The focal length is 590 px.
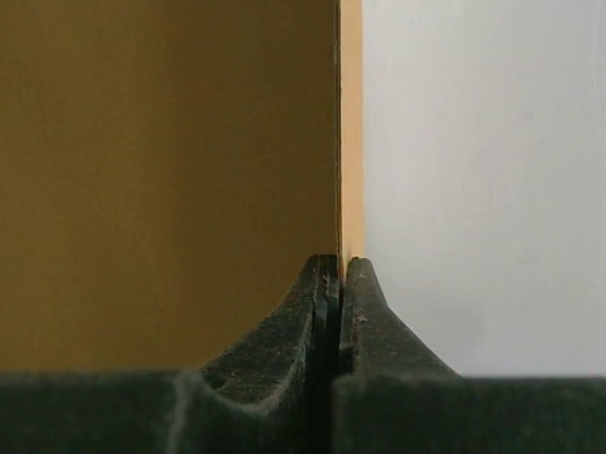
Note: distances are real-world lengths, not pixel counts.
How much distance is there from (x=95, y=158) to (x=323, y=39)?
0.316ft

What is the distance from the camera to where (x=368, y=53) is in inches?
21.05

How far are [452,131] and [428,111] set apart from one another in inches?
1.15

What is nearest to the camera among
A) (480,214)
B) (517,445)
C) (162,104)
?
(517,445)

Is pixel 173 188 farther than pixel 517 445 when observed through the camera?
Yes

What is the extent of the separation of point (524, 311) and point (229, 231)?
0.422 m

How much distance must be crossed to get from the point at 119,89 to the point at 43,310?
0.093 metres

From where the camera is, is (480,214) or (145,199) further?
(480,214)

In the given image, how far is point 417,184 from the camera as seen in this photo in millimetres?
556

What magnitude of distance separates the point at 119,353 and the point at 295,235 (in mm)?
87

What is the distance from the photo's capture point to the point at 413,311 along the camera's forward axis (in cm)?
60.8

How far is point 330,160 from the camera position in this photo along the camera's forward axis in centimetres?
18.5

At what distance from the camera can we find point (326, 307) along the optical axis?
108mm

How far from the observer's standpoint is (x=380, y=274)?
61.2 centimetres

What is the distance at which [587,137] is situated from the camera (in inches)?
18.10

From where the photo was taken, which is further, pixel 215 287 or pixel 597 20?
pixel 597 20

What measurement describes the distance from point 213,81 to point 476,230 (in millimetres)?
398

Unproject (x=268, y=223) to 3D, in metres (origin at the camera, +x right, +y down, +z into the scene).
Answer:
(-0.011, -0.001, 0.197)

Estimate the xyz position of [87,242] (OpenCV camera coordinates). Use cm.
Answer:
(-7.9, 0.5, 22.8)

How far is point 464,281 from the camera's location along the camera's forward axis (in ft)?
1.861

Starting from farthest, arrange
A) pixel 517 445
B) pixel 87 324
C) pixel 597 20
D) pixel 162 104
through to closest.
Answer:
pixel 597 20 → pixel 87 324 → pixel 162 104 → pixel 517 445

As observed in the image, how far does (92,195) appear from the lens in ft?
0.733

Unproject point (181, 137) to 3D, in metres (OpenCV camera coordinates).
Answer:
(-0.041, -0.031, 0.205)
